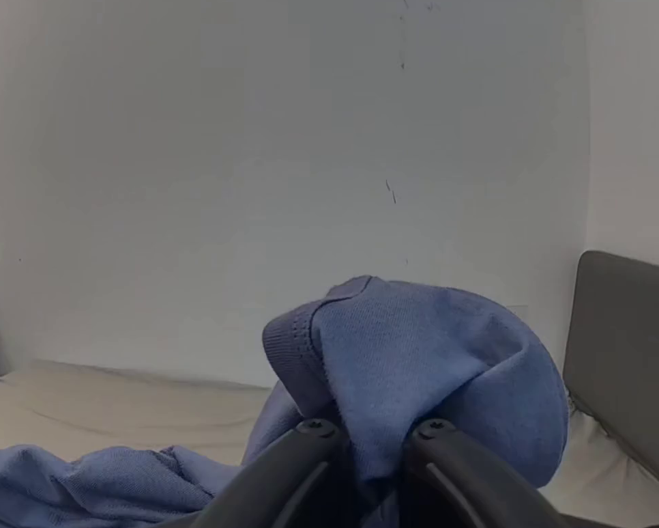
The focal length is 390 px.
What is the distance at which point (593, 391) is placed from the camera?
96.3 cm

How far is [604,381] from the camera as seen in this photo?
912mm

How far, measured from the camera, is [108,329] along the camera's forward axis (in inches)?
48.43

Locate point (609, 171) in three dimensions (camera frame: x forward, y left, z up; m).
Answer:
(0.983, -0.876, 0.285)

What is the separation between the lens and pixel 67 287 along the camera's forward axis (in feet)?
3.973

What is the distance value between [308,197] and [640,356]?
103.3 cm

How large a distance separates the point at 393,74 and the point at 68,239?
1218 mm

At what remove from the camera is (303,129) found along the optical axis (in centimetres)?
110.2

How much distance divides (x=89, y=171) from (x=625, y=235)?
171.7 cm

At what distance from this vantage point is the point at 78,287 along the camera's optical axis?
120.9 centimetres

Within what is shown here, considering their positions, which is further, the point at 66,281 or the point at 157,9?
the point at 66,281

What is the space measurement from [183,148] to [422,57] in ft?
2.588

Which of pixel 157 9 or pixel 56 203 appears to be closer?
pixel 157 9

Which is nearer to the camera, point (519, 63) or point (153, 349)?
point (519, 63)

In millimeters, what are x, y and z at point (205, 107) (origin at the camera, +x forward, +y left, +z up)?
(1098, 390, 471)

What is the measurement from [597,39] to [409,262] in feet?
3.319

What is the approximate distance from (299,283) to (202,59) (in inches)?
30.29

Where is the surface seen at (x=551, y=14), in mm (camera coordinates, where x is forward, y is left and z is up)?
(1002, -747, 861)

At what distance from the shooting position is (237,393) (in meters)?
1.181

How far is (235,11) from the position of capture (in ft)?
3.421

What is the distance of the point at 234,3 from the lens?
1038mm
